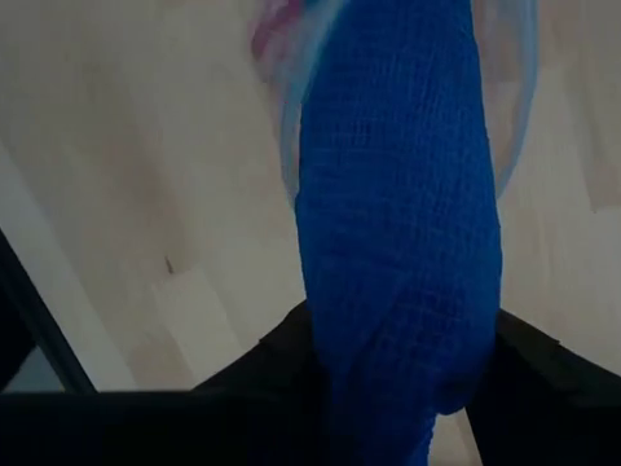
The camera sees point (518, 234) at a depth of 11 inches.
Judging by eye, point (602, 360) is 11 inches from the camera.
In the comparison between point (48, 192) and the bandage at pixel (404, 221), the closer to the camera is the bandage at pixel (404, 221).
The camera sees point (97, 118) at a depth of 11 inches.
